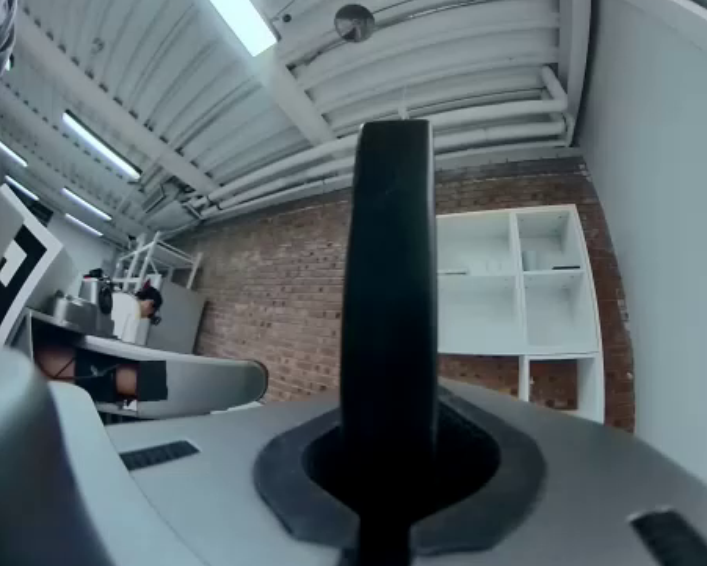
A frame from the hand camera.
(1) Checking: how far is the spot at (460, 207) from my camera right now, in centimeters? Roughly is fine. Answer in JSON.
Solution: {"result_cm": 137}
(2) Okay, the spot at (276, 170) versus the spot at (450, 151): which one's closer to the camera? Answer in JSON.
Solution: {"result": "spot at (450, 151)"}
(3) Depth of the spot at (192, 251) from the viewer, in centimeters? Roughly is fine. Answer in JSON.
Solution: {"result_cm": 324}
